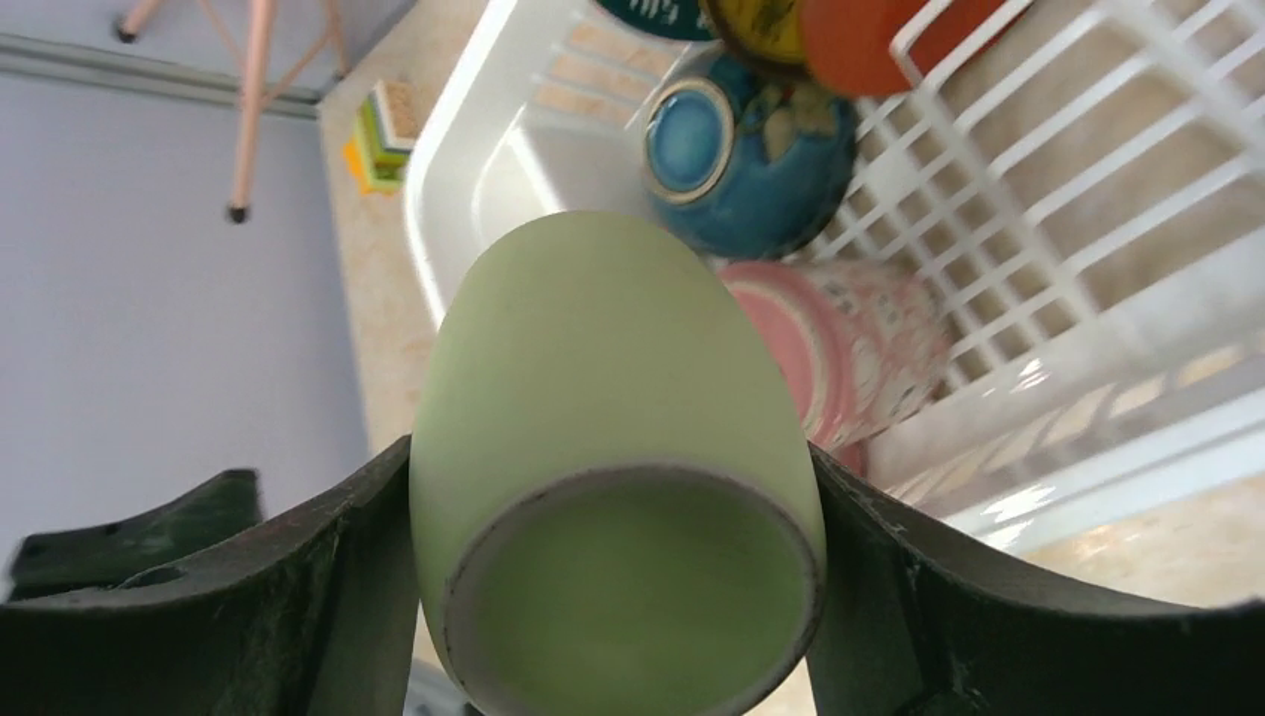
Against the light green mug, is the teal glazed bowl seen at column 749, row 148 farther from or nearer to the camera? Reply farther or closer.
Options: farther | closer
farther
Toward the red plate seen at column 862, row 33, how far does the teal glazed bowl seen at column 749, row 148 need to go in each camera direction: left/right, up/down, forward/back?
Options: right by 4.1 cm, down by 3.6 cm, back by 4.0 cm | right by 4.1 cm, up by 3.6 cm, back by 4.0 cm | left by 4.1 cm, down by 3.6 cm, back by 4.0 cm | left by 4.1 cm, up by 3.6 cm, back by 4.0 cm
right by 4.1 cm, up by 3.6 cm, back by 4.0 cm
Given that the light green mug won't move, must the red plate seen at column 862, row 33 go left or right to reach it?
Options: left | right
left
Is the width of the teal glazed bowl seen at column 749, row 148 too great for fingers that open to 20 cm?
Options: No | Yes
No
